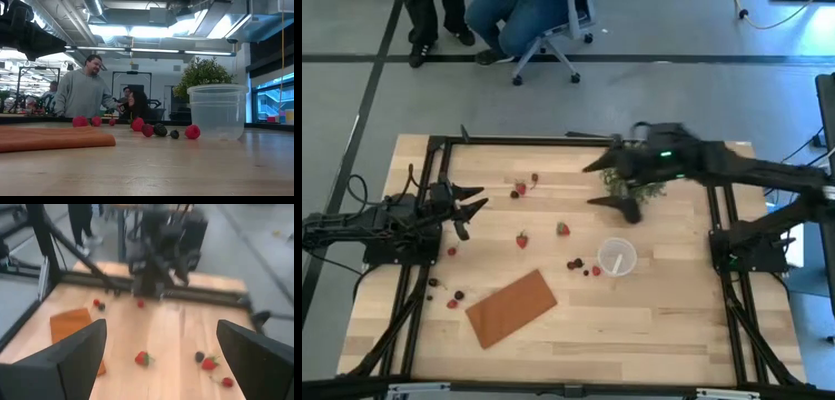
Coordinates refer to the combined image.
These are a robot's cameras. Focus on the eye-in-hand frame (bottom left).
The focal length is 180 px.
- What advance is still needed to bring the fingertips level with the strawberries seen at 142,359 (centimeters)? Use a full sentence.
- The gripper's remaining advance to be level with the strawberries seen at 142,359 is 28 centimetres.
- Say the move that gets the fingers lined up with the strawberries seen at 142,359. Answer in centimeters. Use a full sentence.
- Lining up the fingers on the strawberries seen at 142,359 means moving them 1 centimetre to the left and 24 centimetres down.
